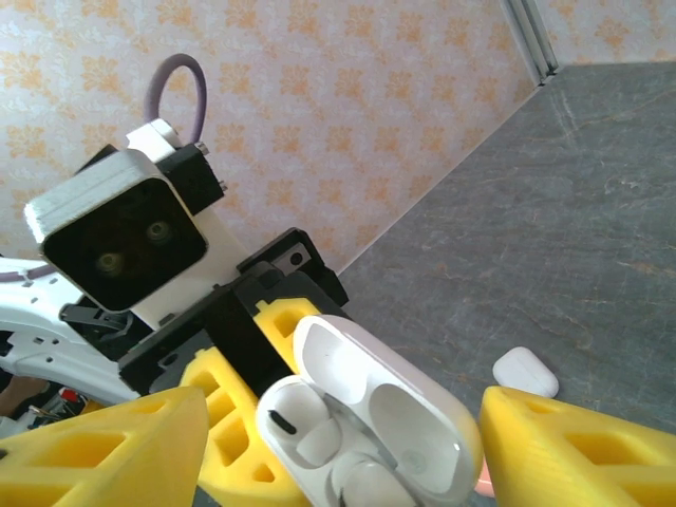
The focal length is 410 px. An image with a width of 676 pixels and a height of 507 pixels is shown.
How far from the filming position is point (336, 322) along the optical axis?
0.365 feet

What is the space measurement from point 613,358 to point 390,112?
541mm

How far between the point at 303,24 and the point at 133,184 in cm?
62.6

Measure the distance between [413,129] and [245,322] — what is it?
0.68 meters

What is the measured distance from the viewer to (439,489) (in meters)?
0.09

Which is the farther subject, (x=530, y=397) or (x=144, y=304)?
(x=144, y=304)

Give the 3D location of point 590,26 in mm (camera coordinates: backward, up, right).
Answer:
(-673, 367, 409)

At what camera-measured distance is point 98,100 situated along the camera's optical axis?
1.953 feet

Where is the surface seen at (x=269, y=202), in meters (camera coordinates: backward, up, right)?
(-0.737, 0.085, -0.129)

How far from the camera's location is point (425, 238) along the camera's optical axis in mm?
654

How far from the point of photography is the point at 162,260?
0.14 meters

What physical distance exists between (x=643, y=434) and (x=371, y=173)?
73.6 cm

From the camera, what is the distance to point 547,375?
0.37 metres

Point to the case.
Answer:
(423, 423)

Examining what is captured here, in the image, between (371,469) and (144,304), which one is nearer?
(371,469)

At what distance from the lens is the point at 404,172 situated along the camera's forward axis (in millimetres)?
804

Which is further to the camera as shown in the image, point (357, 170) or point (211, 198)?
point (357, 170)

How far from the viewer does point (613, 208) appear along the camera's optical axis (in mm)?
471
